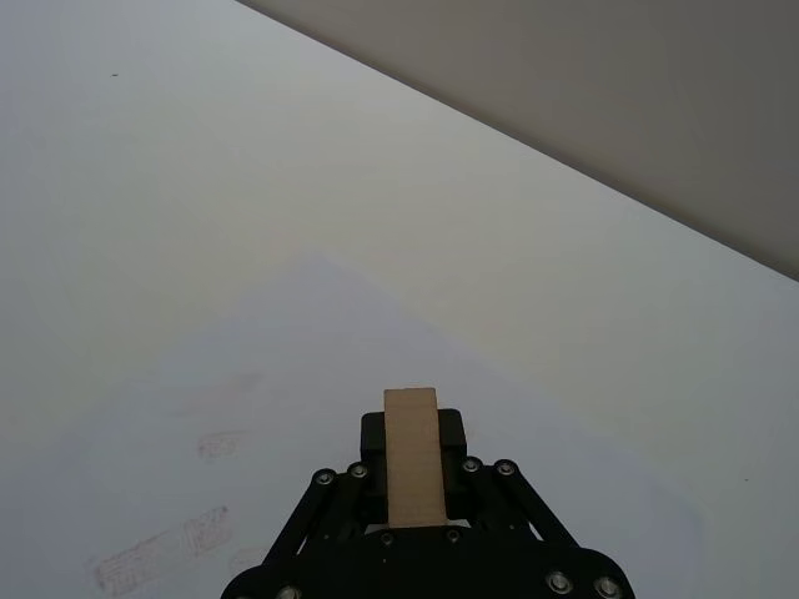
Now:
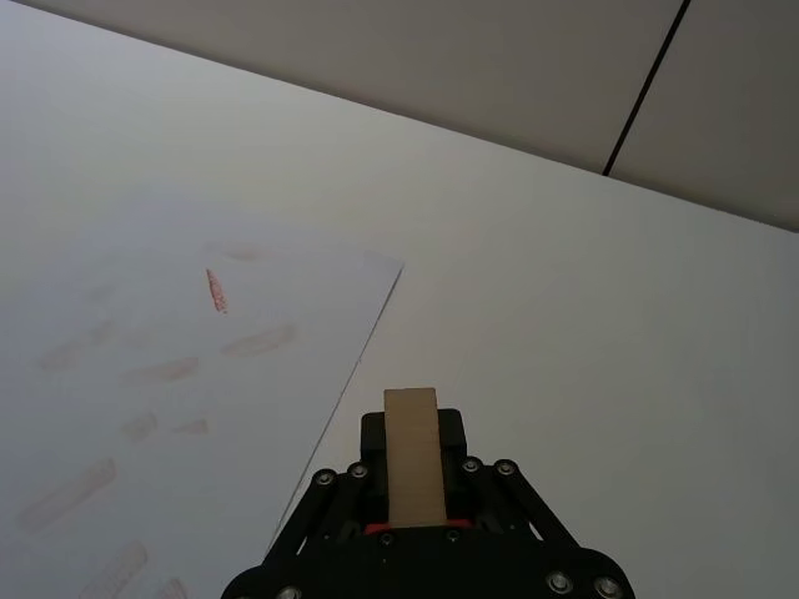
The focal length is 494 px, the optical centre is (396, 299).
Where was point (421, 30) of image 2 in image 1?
[721, 92]
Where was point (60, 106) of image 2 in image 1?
[193, 105]
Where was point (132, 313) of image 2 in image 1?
[233, 472]
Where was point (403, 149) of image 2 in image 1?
[644, 255]
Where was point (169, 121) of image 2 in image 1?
[324, 150]
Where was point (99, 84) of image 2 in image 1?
[244, 82]
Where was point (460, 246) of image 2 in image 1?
[742, 450]
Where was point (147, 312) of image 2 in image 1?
[256, 475]
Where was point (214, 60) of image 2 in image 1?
[387, 74]
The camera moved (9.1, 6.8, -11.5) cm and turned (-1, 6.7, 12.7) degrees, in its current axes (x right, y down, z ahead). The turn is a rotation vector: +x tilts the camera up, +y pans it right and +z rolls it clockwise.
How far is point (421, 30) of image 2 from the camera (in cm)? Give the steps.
In image 1: (721, 92)
Lens distortion: small
Corrected for the turn = (721, 92) rotated by (1, -6.7, -12.7) degrees = (596, 38)
Shift in x = 596 - 421 = 175 px
Pixels from centre = 596 - 396 = 200 px
Depth = (focal length × move right - pixels from centre × move ahead) / shift = (494 × 9.1 - 200 × (-11.5)) / 175 = (4495.4 - (-2300)) / 175 = 6795.4 / 175 = 38.8 cm
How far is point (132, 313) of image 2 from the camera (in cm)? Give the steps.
In image 1: (233, 472)
Lens distortion: small
Corrected for the turn = (233, 472) rotated by (1, -6.7, -12.7) degrees = (211, 509)
Shift in y = 509 - 313 = 196 px
Pixels from centre = 509 - 299 = 210 px
Depth = (focal length × move down - pixels from centre × move ahead) / shift = (494 × 6.8 - 210 × (-11.5)) / 196 = (3359.2 - (-2415)) / 196 = 5774.2 / 196 = 29.5 cm
